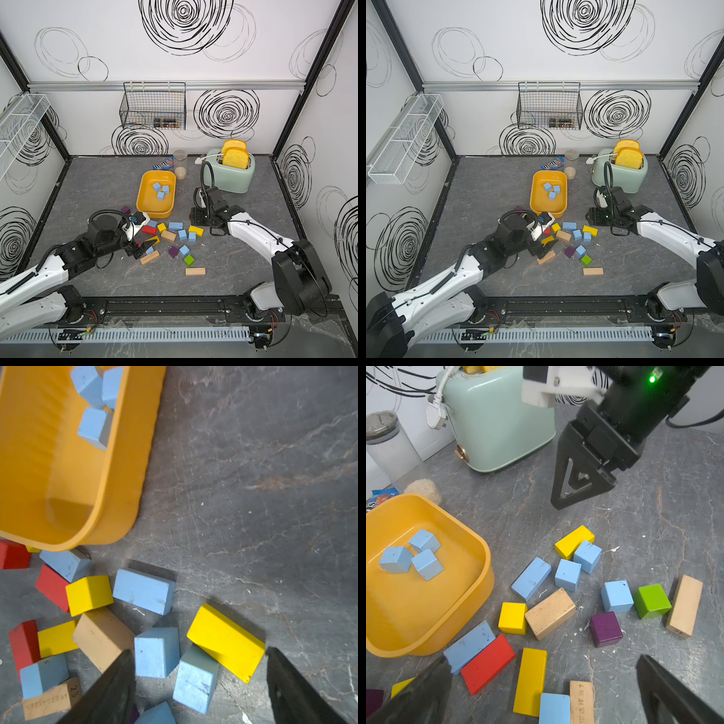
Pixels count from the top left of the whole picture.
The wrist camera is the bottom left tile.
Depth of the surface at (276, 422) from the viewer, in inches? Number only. 6.7
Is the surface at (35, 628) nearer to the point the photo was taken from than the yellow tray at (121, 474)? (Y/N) N
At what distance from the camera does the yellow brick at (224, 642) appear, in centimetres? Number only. 16.3
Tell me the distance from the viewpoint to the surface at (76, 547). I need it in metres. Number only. 0.258
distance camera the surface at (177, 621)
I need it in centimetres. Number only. 19.8
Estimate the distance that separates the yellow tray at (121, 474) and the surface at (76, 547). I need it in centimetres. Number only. 12.4
